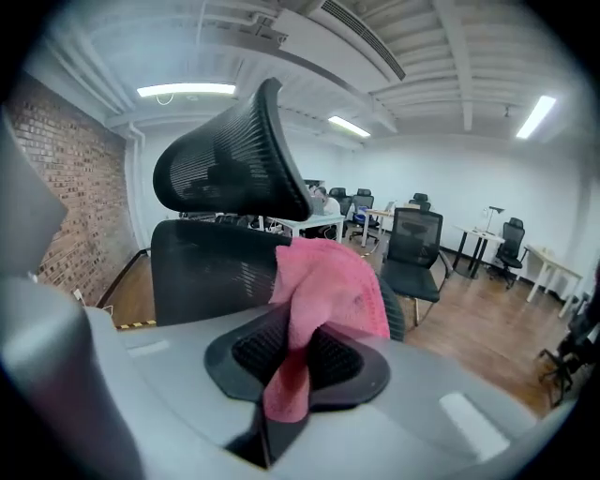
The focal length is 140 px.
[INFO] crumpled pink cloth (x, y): (327, 281)
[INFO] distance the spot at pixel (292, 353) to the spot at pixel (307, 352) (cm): 1
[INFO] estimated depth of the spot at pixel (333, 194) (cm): 223
